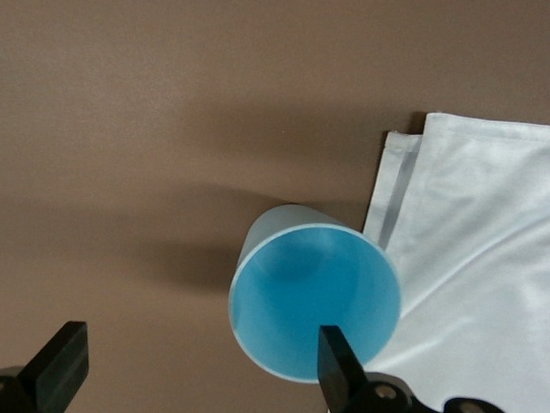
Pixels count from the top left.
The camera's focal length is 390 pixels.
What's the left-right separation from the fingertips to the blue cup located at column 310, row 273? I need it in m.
0.064 to the right

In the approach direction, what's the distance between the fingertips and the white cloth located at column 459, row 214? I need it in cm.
8.5

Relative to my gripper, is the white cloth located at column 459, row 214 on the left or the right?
right

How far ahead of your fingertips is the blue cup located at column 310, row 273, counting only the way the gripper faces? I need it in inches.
3.7

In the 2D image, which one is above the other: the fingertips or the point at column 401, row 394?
the fingertips

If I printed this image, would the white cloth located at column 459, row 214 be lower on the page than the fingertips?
no

